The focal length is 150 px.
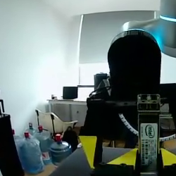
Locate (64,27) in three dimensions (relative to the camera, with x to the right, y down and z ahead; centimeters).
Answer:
(-62.5, -132.5, 314.8)

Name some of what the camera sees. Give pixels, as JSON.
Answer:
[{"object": "wide grey-shaded window", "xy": [93, 38]}]

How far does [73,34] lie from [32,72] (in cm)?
144.5

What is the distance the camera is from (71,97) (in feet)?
9.085

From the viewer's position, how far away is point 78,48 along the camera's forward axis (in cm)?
324.9

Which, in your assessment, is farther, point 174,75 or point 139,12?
point 139,12

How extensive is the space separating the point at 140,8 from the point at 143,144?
3.171 metres

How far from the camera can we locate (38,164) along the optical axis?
1559 mm

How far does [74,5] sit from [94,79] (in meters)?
1.572

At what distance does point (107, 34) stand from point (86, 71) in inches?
35.04

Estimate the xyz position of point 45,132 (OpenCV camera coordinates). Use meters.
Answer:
(-0.624, 0.567, 1.932)

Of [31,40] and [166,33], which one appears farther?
[31,40]

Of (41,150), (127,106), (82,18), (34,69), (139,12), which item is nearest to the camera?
(127,106)

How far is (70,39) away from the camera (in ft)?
10.921

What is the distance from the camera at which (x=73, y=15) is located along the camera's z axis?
126.39 inches

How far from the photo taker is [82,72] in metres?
3.229

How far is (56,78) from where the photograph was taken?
302.7 centimetres

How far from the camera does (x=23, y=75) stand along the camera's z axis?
2.189m
